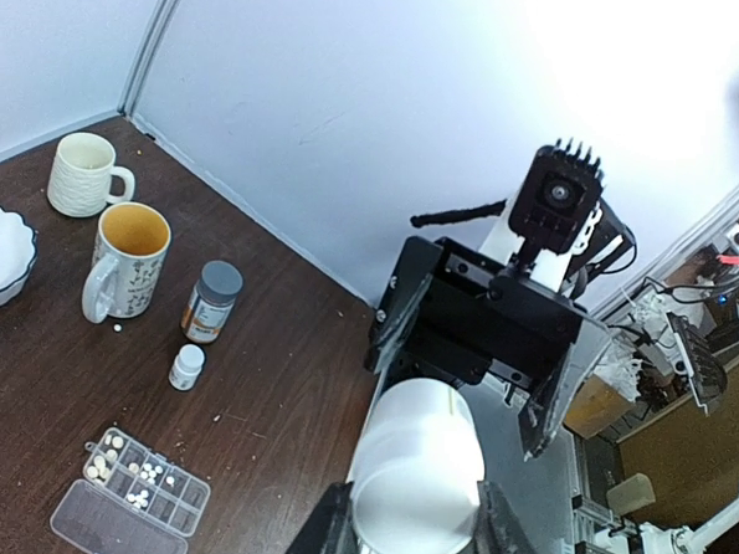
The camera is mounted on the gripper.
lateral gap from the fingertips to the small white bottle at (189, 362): 24.6 cm left
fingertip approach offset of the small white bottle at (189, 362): 27.7 cm
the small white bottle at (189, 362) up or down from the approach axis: down
